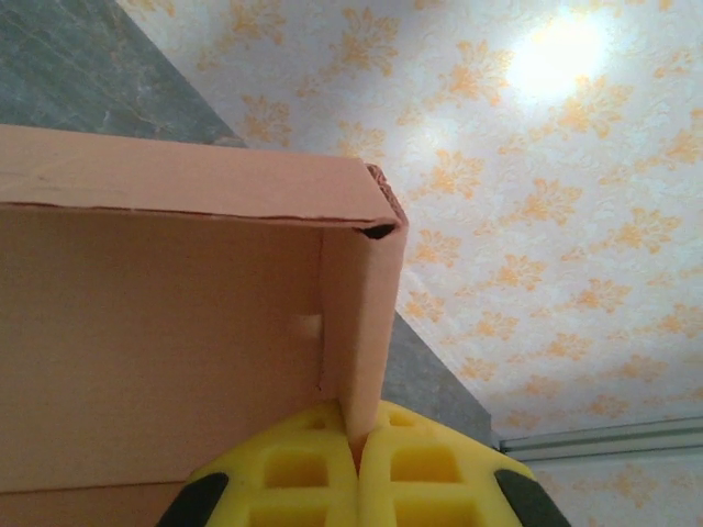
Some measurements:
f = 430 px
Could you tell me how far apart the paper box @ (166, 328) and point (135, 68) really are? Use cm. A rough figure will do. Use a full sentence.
The estimated distance from point (135, 68) to the paper box @ (166, 328) is 32 cm.
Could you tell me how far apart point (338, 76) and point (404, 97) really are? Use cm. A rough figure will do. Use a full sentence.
The estimated distance from point (404, 97) to point (338, 76) is 6 cm.
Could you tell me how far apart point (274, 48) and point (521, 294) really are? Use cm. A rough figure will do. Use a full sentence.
The estimated distance from point (521, 294) to point (274, 48) is 37 cm.
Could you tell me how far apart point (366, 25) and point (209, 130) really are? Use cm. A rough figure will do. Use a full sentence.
The estimated distance from point (209, 130) to point (366, 25) is 17 cm.
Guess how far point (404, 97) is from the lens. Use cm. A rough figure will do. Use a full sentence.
Measured from the camera, point (404, 97) is 37 cm away.
